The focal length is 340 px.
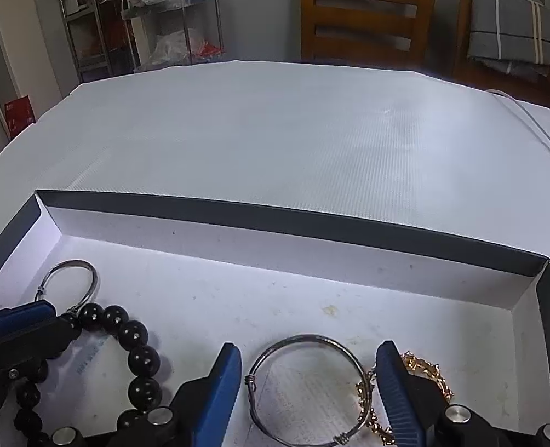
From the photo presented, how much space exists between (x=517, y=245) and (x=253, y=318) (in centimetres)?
16.5

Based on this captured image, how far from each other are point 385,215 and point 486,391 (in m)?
0.118

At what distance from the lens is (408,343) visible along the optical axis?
134mm

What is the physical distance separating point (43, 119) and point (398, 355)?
0.557 m

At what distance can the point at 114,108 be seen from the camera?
0.377 meters

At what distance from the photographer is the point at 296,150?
254mm

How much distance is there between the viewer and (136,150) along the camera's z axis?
0.285 m

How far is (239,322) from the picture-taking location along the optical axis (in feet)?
0.490

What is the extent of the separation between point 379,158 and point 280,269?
0.128 meters

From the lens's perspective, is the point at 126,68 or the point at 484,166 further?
the point at 126,68

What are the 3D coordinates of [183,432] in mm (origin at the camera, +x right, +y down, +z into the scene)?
(-24, 51, 70)

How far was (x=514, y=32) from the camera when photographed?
65.0cm

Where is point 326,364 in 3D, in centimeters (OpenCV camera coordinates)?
(2.1, 5.8, 13.1)

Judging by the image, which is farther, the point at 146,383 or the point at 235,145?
the point at 235,145

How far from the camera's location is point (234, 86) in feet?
1.214

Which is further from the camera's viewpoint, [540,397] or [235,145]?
[235,145]

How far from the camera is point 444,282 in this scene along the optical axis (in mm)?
141
